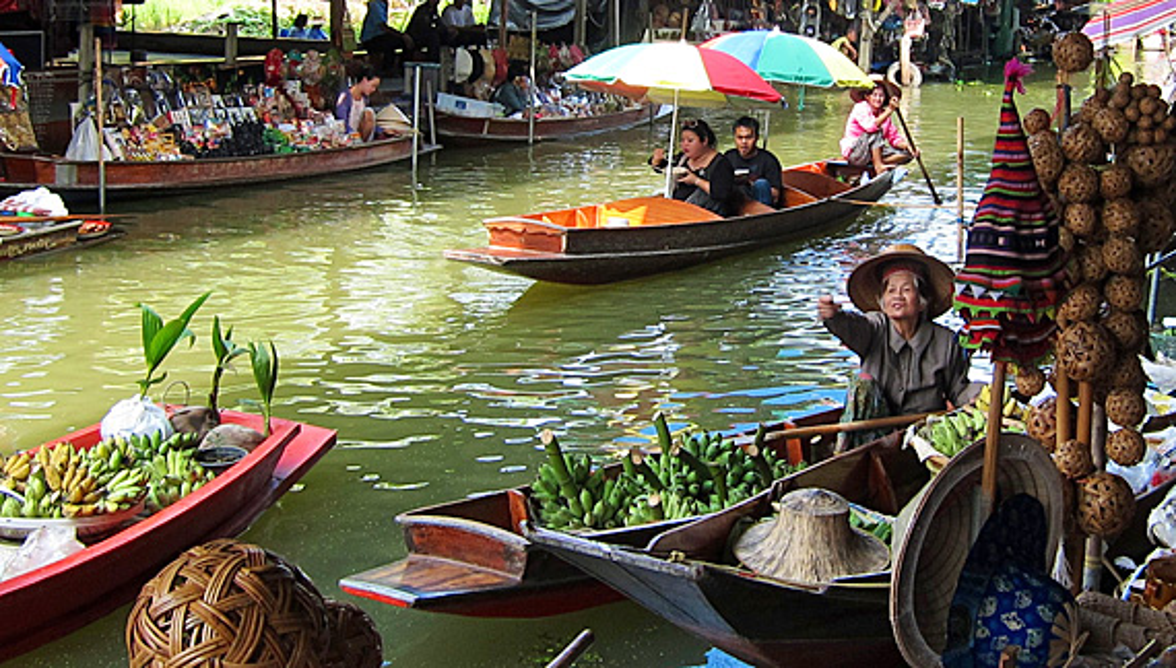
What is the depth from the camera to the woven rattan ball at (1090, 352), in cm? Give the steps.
Edges: (1087, 321), (1087, 382)
Real size parallel to the image plane ≈ 15.1 cm
Apparent size = 382 − 321 = 61 px
Focal length ≈ 1320 px
Distance = focal length × real size / apparent size = 1320 × 15.1 / 61 = 326.8 cm
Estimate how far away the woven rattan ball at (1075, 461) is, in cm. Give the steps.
Edges: (1053, 460), (1092, 460)
Real size parallel to the image plane ≈ 10.2 cm
Apparent size = 1092 − 1053 = 39 px
Distance = focal length × real size / apparent size = 1320 × 10.2 / 39 = 345.2 cm
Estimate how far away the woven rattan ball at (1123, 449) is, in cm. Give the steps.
Edges: (1105, 446), (1146, 446)
Real size parallel to the image plane ≈ 10.7 cm
Apparent size = 1146 − 1105 = 41 px
Distance = focal length × real size / apparent size = 1320 × 10.7 / 41 = 344.5 cm
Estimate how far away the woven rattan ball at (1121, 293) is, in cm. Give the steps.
Edges: (1103, 293), (1143, 293)
Real size parallel to the image plane ≈ 10.0 cm
Apparent size = 1143 − 1103 = 40 px
Distance = focal length × real size / apparent size = 1320 × 10.0 / 40 = 330.0 cm
